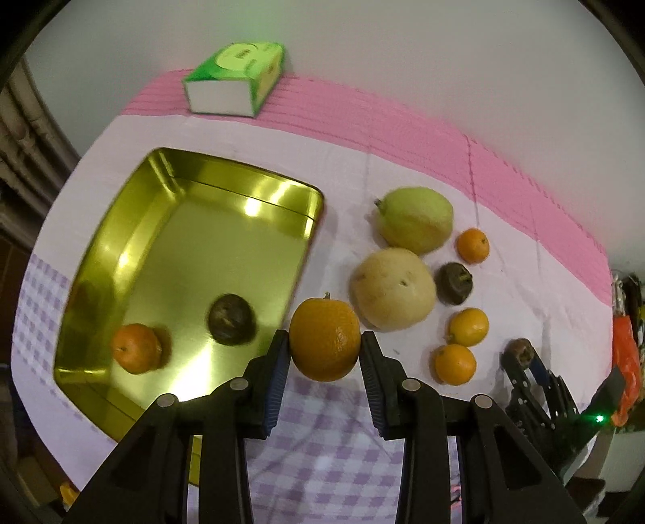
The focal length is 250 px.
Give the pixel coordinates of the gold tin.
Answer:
(311,226)

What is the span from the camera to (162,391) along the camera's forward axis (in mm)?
162

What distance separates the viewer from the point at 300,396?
18.1 centimetres

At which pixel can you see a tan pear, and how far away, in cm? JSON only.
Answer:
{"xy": [393, 288], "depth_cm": 17.2}

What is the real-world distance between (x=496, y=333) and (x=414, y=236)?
0.528ft

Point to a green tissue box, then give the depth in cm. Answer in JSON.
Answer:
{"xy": [236, 79], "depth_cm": 21.0}

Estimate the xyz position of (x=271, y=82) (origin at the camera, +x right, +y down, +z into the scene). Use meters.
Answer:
(-0.073, -0.274, 0.274)

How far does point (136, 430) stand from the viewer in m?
0.047

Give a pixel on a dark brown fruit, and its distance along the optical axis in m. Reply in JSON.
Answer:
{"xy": [231, 319], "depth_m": 0.170}

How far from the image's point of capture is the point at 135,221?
7.56 inches

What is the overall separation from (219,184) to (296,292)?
131 millimetres

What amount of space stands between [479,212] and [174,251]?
358 millimetres

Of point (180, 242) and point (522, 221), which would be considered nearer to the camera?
point (180, 242)

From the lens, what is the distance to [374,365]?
0.300 feet

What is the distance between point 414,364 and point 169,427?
201 mm

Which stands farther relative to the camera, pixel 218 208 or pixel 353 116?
pixel 353 116

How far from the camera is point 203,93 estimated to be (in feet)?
0.743

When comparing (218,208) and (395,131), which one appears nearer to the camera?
(218,208)

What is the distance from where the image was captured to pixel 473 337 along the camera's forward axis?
189 millimetres

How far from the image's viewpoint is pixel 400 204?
19.0 cm

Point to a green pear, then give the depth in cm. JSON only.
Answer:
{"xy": [415, 220], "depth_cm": 18.4}

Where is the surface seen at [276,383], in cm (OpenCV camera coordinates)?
(-1.7, 4.1, 8.6)
